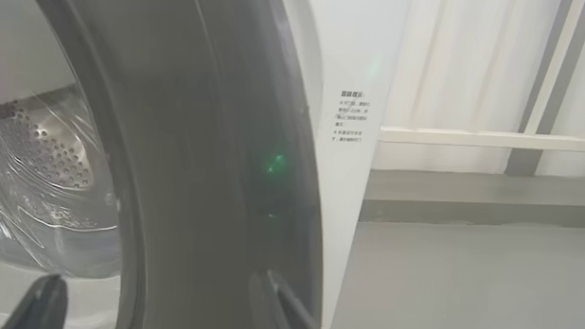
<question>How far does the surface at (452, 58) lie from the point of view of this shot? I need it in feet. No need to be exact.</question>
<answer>5 ft</answer>
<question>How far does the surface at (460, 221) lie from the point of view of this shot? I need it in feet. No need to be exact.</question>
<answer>5 ft</answer>
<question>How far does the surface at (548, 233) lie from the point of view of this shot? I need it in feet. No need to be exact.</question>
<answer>5 ft</answer>
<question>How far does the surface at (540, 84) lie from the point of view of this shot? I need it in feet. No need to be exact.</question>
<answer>5 ft</answer>
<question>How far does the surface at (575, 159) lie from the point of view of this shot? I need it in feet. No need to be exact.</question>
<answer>5 ft</answer>
